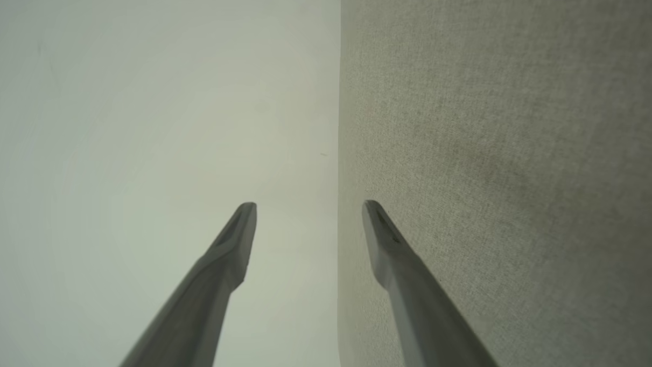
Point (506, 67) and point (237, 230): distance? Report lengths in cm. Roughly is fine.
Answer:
I'd say 14 centimetres.
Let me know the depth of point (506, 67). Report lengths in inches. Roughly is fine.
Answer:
Its depth is about 5 inches.
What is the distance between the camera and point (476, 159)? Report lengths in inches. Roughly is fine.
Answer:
That's 6 inches.
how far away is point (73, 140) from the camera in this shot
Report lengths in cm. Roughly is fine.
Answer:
I'd estimate 46 centimetres.
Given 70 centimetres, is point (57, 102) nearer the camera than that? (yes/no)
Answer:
Yes
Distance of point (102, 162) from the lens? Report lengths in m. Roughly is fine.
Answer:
It's roughly 0.48 metres from the lens.
